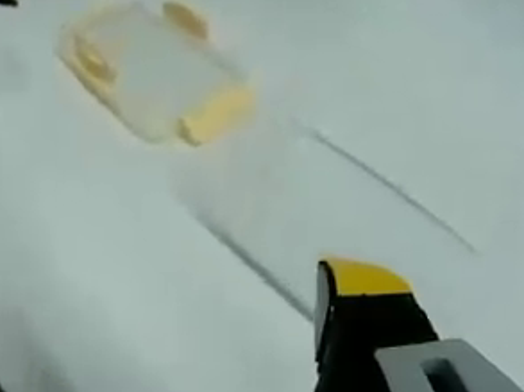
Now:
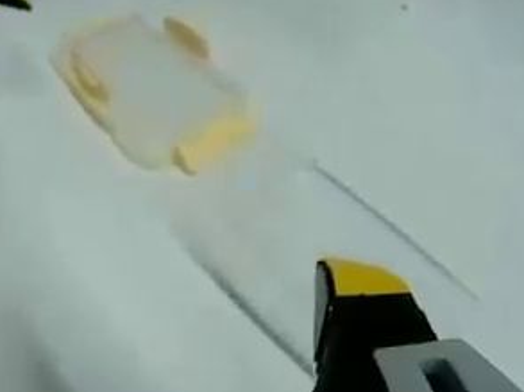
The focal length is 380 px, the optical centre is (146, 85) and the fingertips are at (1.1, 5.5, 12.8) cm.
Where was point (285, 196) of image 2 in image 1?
[287, 162]
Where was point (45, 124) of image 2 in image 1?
[49, 107]
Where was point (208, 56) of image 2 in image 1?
[207, 37]
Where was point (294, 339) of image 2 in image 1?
[298, 290]
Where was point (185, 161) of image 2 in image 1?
[190, 133]
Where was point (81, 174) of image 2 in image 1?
[87, 151]
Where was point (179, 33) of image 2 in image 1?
[179, 16]
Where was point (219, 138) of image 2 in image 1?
[221, 112]
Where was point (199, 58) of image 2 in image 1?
[198, 39]
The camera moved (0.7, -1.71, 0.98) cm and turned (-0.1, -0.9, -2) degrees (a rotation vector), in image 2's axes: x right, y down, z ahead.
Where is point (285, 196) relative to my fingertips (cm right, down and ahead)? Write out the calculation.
Same point in image 1: (287, 162)
Lens distortion: too large to triangulate
Estimated depth ≈ 23.3 cm
Right of the camera ≈ 9.2 cm
Down from the camera ≈ 7.4 cm
Offset = (right, down, depth) − fingertips = (9.2, 7.4, 23.3) − (1.1, 5.5, 12.8) = (8.1, 1.9, 10.5) cm
If I closed now, would that point be between the fingertips? no
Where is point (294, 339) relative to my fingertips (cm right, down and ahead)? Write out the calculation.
Same point in image 1: (298, 290)
Lens distortion: too large to triangulate
Estimated depth ≈ 16.0 cm
Right of the camera ≈ 8.0 cm
Down from the camera ≈ 13.7 cm
Offset = (right, down, depth) − fingertips = (8.0, 13.7, 16.0) − (1.1, 5.5, 12.8) = (6.9, 8.2, 3.2) cm
If I closed now, would that point be between the fingertips? no
